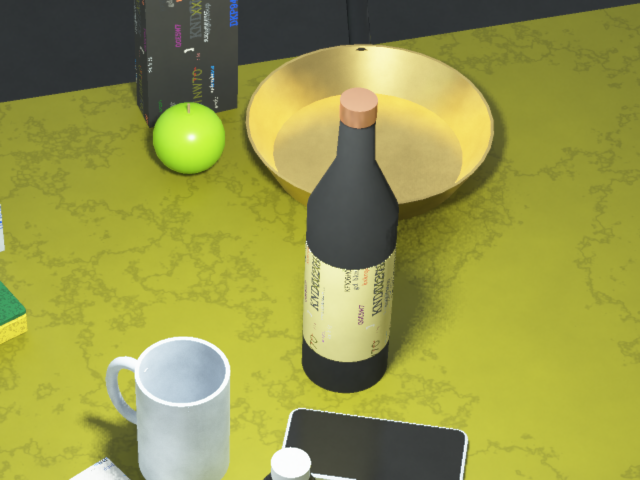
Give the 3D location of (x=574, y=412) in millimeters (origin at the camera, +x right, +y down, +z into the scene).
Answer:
(221, 150, 1861)

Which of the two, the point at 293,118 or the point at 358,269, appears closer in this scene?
the point at 358,269

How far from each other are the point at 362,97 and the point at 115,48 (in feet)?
5.92

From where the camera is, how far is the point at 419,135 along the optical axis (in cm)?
211.8

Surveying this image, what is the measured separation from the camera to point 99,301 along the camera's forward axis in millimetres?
1942

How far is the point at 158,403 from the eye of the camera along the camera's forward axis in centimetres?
171.0

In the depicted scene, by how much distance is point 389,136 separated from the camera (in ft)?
6.94

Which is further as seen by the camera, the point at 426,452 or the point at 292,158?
the point at 292,158

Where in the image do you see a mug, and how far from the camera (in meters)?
(176, 426), 1.723 meters

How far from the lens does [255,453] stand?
1816 millimetres

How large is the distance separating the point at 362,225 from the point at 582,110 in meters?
0.49

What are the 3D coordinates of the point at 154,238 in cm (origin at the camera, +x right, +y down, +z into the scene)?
(-15.5, -0.1, 200.4)

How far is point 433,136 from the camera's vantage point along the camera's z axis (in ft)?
6.95

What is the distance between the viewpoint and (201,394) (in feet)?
5.91

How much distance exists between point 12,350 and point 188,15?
375 mm

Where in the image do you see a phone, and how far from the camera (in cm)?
(375, 447), 181.4 cm

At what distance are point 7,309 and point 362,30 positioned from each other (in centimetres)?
50.2

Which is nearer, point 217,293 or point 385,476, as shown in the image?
point 385,476

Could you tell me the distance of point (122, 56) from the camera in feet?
11.26
